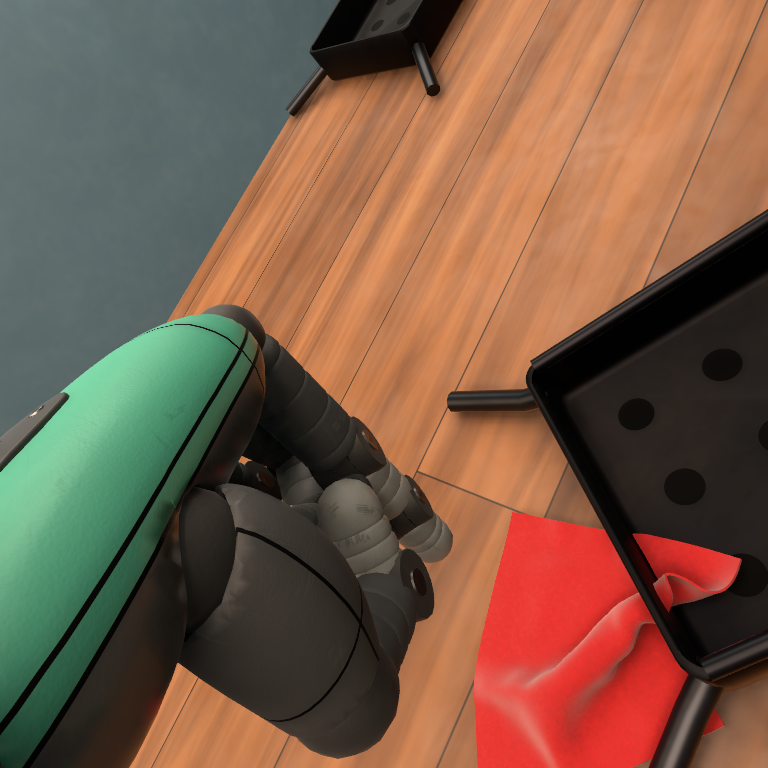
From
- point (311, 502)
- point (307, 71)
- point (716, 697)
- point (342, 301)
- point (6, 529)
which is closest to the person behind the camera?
point (6, 529)

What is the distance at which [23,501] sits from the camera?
0.081 metres

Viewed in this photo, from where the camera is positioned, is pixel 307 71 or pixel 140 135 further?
pixel 307 71

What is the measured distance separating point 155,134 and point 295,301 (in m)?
0.885

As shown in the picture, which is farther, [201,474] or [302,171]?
[302,171]

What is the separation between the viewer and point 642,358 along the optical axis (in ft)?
1.364

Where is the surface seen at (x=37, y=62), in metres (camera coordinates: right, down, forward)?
(-0.633, -0.587, 1.170)

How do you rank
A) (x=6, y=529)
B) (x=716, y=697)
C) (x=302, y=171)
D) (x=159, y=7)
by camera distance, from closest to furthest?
(x=6, y=529), (x=716, y=697), (x=302, y=171), (x=159, y=7)

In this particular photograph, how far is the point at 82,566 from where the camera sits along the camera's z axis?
0.077 meters

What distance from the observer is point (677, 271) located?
37.3 centimetres

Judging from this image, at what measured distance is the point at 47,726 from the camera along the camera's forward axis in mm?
66

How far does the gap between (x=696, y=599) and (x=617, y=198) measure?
0.303 meters

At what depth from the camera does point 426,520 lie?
0.179 m

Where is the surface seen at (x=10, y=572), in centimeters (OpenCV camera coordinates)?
(-4.3, 2.1, 7.3)

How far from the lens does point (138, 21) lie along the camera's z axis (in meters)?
1.277

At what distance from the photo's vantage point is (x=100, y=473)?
8.7 cm

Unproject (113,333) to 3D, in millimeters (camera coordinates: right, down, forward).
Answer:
(-577, -108, 1366)

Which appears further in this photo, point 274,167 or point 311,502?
point 274,167

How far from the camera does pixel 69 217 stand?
1.260 metres

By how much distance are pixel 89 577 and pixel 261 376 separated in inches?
2.32

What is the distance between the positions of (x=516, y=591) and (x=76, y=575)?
0.359 m

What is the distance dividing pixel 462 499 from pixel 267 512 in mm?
363

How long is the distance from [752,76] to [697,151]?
0.229 ft
